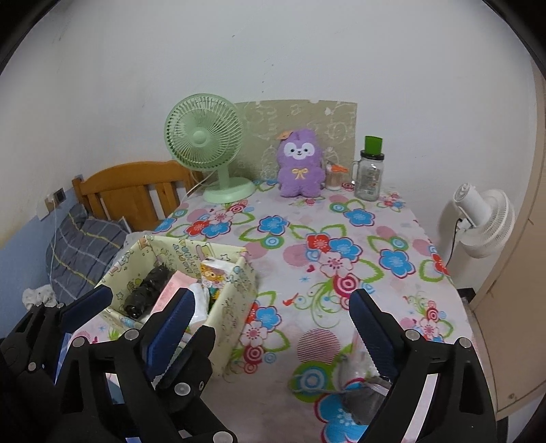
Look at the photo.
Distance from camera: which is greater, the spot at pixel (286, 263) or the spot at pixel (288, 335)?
The spot at pixel (286, 263) is the farther one.
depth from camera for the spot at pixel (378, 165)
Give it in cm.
About 50.4 cm from the camera.
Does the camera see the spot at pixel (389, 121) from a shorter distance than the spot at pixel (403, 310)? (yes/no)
no
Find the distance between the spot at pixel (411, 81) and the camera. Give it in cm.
About 43.2 cm from the camera.
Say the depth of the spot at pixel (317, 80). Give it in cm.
That's 51.4 cm.
